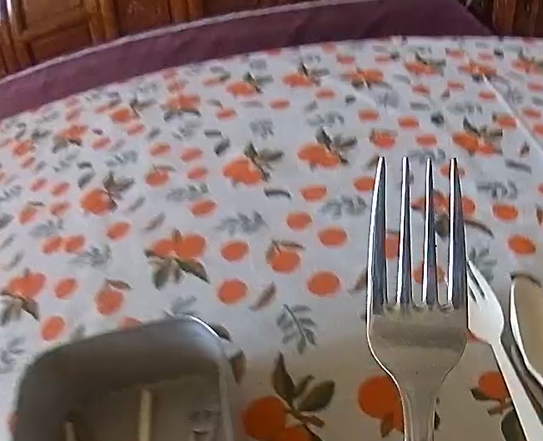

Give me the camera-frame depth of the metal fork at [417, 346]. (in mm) Roughly 132 mm.
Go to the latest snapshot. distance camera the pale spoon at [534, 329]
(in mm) I'd estimate 263 mm.
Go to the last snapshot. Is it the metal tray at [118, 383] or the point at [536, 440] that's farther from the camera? The metal tray at [118, 383] is farther.
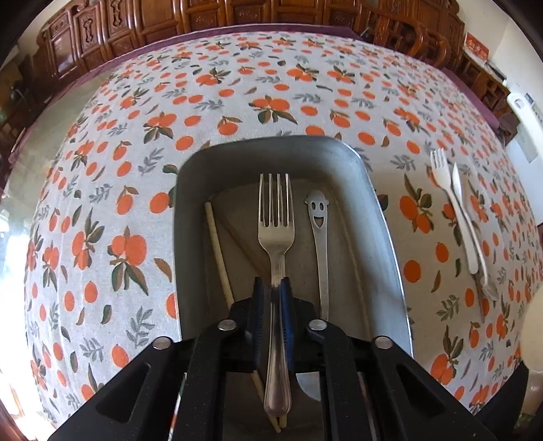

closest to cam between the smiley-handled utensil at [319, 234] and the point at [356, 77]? The smiley-handled utensil at [319, 234] is closer to the camera.
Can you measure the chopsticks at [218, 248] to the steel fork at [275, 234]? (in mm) Just about 45 mm.
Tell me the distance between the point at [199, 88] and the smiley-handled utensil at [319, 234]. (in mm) ~257 mm
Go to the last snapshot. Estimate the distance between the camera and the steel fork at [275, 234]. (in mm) That's 149 mm.
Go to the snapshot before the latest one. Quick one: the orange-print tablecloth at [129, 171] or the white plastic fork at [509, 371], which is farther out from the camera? Probably the orange-print tablecloth.
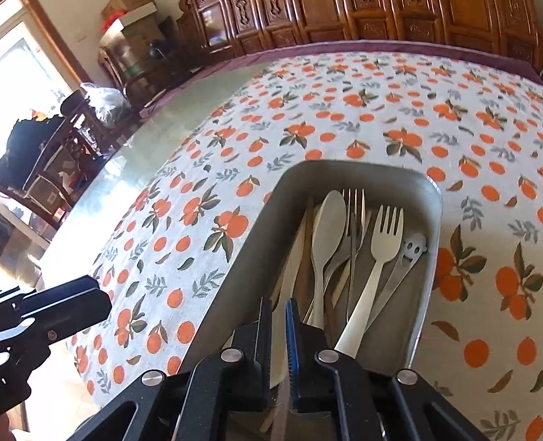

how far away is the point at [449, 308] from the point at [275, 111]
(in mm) roughly 366 mm
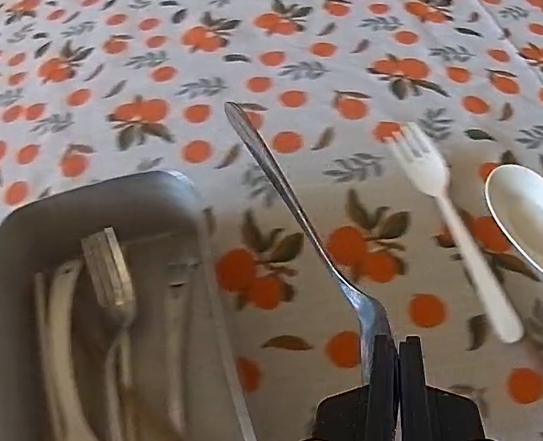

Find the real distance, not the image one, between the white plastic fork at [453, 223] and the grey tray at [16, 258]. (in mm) Straight line: 255 mm.
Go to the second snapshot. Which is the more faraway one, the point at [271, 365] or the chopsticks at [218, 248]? I think the chopsticks at [218, 248].
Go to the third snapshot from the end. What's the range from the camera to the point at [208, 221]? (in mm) Close to 162 mm.
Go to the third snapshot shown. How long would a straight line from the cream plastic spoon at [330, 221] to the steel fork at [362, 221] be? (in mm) Roughly 28 mm.
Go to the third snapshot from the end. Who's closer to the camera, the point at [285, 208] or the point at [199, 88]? The point at [285, 208] is closest.
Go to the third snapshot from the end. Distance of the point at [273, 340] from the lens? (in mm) The depth is 118 mm.
